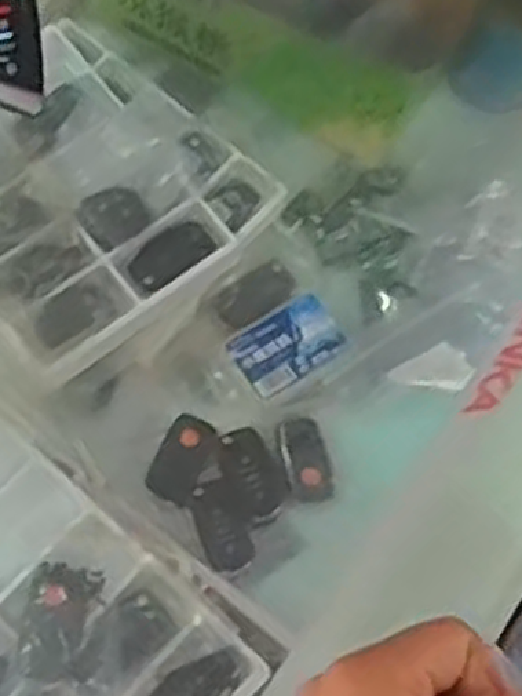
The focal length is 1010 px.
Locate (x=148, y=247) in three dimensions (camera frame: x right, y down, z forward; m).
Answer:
(-0.083, -0.073, 0.738)

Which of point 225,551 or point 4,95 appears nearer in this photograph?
point 4,95

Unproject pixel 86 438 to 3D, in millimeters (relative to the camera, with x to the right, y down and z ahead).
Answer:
(-130, 67, 739)

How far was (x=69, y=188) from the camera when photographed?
29.09 inches

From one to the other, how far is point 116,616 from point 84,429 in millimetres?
204

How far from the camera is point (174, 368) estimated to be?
76.5 cm

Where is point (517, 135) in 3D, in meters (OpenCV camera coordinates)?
(0.206, -0.171, 0.846)

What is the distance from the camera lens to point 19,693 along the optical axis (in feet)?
1.786

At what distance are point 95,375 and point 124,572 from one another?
0.184m

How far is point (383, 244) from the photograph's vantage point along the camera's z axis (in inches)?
31.27

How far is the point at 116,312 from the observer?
2.391 feet

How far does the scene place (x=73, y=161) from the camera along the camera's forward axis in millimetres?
745

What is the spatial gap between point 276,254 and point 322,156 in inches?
3.59

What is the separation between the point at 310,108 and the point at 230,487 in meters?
0.307

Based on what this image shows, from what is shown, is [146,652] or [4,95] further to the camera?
[146,652]

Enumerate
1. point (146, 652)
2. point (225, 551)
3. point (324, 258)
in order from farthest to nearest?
point (324, 258)
point (225, 551)
point (146, 652)

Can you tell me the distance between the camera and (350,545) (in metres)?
0.726

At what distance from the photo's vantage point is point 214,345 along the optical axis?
79.1 centimetres

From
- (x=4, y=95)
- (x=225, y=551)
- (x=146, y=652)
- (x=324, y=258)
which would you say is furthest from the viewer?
(x=324, y=258)

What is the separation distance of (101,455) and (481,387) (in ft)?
1.115

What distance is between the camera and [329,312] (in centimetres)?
78.9

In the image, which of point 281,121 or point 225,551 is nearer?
point 225,551

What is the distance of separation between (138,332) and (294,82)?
0.769 feet
